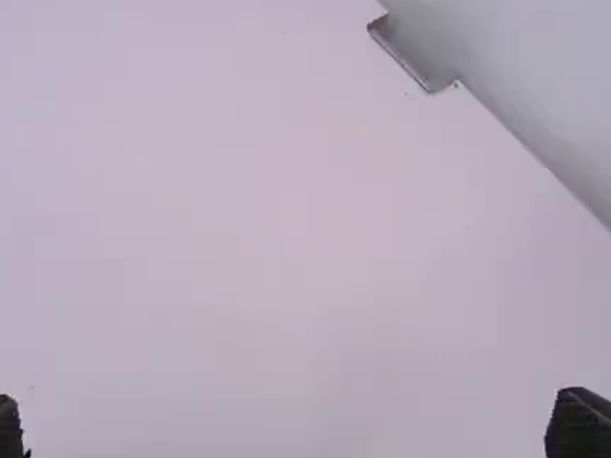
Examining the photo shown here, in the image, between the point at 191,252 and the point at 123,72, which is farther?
the point at 123,72

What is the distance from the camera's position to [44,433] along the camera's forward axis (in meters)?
0.199

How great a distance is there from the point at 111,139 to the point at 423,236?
0.168m

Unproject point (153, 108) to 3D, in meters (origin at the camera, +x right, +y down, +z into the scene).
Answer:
(-0.078, -0.062, 0.279)

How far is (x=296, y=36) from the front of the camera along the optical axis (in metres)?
0.339

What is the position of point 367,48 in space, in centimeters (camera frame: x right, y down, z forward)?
(3.9, -11.6, 35.6)

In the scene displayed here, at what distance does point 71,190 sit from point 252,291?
0.093m

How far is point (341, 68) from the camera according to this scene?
0.339 m

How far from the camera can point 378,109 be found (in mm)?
334

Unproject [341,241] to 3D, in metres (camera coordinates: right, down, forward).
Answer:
(0.018, 0.006, 0.281)

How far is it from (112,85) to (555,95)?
269mm

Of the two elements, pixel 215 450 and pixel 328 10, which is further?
pixel 328 10

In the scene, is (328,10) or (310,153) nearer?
(310,153)

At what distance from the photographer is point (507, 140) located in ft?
1.185

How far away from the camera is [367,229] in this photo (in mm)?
290

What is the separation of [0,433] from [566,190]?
0.351 m

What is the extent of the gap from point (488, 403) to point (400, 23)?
0.878 feet

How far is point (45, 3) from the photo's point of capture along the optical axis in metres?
0.286

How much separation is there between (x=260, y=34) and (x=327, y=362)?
197 mm

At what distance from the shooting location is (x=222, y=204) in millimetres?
267

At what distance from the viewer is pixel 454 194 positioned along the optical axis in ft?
1.057

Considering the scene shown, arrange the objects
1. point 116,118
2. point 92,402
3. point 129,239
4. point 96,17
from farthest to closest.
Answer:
point 96,17 > point 116,118 > point 129,239 > point 92,402

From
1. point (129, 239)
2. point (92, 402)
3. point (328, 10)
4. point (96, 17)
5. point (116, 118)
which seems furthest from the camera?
point (328, 10)
